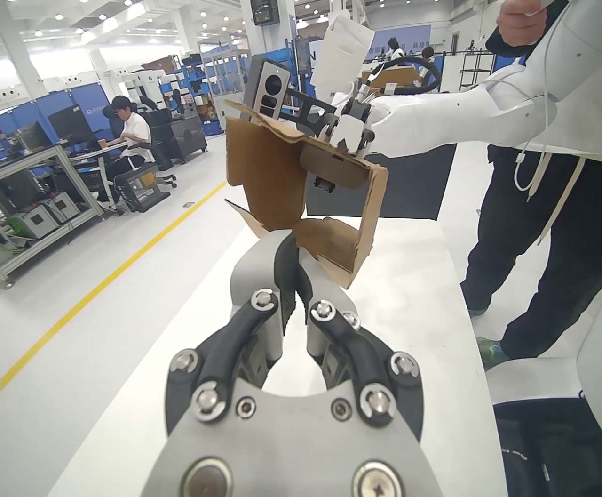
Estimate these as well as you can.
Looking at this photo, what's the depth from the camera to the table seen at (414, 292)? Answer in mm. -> 460 millimeters
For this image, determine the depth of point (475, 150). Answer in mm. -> 2695 millimeters
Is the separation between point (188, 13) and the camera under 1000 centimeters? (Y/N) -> Y
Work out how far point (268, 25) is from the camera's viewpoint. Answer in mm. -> 5608 millimeters
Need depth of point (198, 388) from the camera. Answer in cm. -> 6.5 centimeters
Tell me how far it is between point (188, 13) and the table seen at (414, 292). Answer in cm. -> 811.4 centimeters
